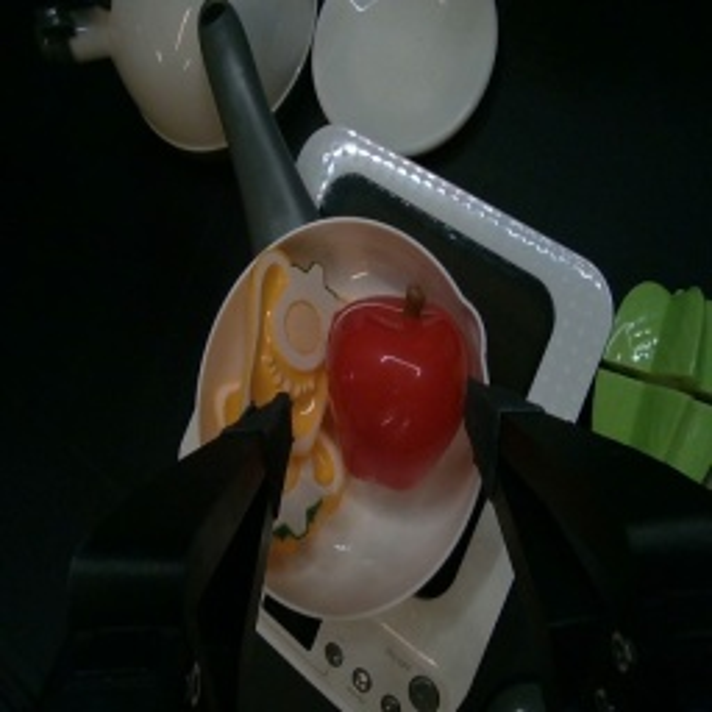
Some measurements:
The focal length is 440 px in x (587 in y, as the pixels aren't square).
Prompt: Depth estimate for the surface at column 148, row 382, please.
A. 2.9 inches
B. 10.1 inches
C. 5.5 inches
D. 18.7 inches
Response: B

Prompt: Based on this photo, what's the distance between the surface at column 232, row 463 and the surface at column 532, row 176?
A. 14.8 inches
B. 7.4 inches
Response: B

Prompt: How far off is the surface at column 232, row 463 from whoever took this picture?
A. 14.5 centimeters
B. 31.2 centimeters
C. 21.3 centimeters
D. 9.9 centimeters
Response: D

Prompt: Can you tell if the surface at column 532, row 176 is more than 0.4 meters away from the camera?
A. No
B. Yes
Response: A

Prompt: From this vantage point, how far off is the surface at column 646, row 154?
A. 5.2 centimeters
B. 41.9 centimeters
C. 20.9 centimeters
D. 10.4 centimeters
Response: C

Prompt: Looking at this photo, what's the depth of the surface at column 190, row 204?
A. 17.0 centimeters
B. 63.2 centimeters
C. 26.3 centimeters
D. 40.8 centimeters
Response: C

